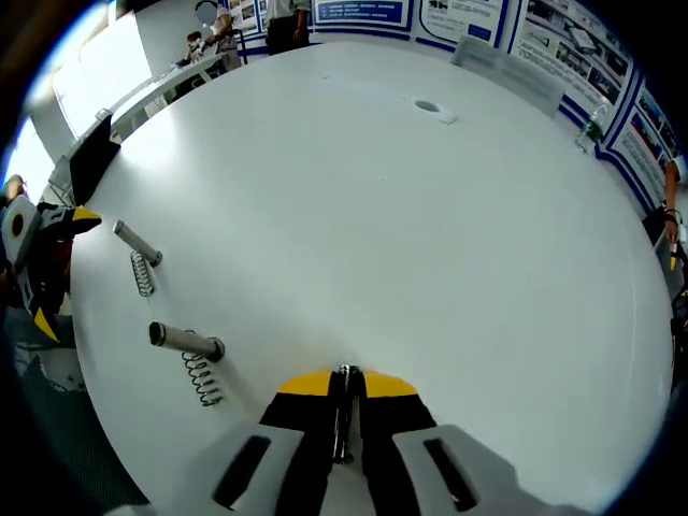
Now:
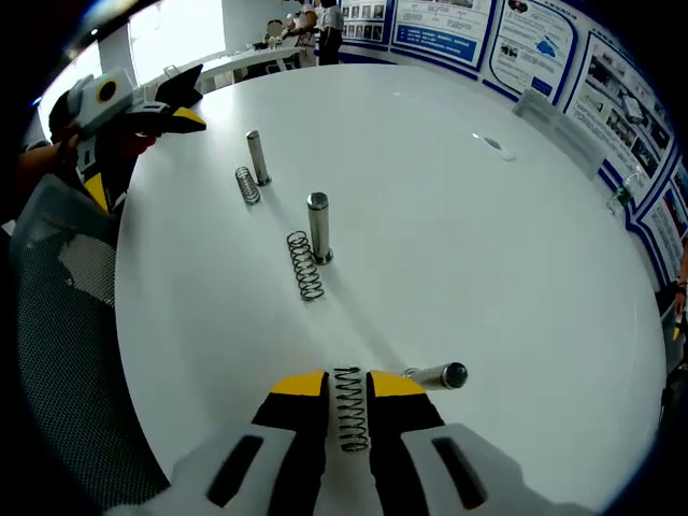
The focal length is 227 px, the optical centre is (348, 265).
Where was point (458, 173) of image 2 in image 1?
[378, 167]
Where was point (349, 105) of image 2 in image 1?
[249, 115]
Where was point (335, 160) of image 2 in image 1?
[222, 205]
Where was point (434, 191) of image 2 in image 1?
[342, 210]
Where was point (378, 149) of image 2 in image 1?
[272, 169]
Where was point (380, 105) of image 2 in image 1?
[284, 103]
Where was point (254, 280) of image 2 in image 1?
[170, 382]
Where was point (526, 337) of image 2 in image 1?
[488, 383]
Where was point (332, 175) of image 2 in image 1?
[217, 230]
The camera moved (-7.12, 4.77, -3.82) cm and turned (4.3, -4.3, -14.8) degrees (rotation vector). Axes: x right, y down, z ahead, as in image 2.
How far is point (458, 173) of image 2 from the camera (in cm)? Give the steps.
Same point in image 1: (378, 167)
Lens distortion: too large to triangulate
Depth ≈ 23.6 cm
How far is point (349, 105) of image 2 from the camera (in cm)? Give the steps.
Same point in image 1: (249, 115)
Lens distortion: too large to triangulate
Depth ≈ 32.8 cm
